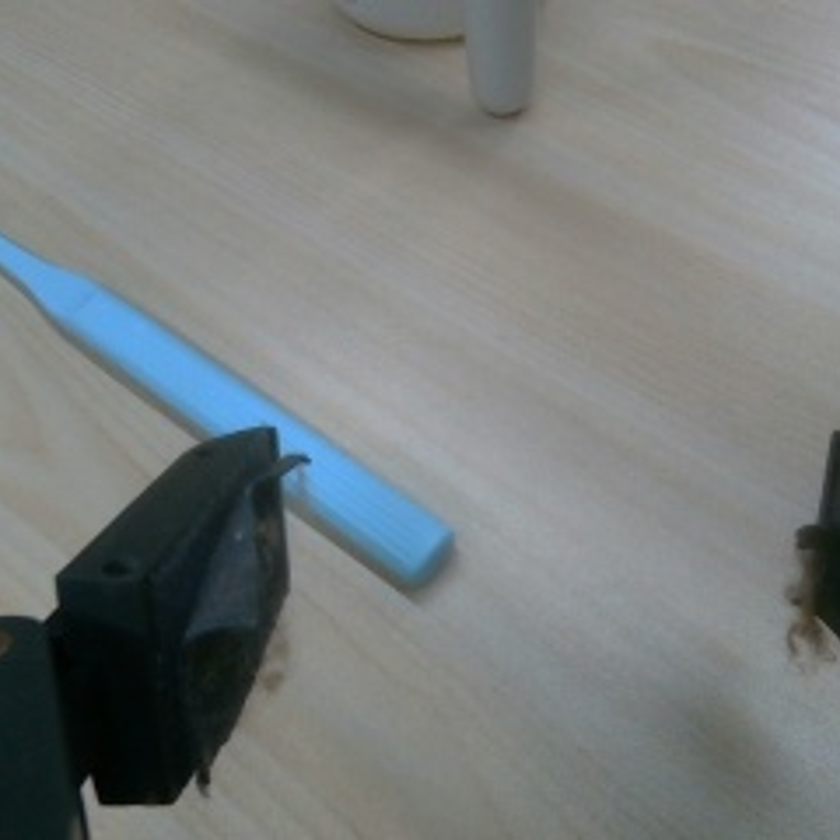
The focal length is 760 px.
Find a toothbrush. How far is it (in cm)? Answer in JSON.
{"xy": [341, 498], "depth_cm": 14.6}
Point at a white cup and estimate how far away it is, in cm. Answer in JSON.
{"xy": [512, 43], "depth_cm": 18.7}
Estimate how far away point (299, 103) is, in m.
0.209
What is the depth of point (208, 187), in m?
0.196
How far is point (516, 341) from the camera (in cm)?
16.3
